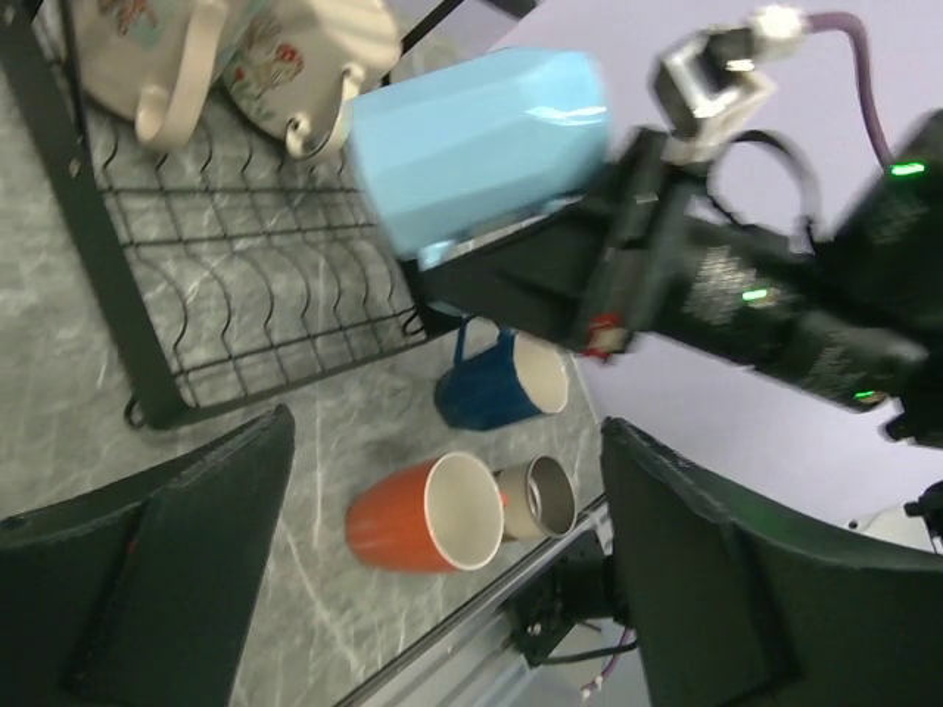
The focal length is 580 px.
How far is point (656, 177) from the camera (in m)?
0.232
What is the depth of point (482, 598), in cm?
54.0
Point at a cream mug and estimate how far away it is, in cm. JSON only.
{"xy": [310, 55], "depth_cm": 42.4}
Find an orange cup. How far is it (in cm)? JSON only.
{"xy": [450, 511], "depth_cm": 45.1}
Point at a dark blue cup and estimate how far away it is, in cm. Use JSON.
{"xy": [516, 382], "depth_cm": 50.2}
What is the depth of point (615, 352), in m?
0.243
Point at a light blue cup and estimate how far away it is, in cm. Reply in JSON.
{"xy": [463, 146], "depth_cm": 23.2}
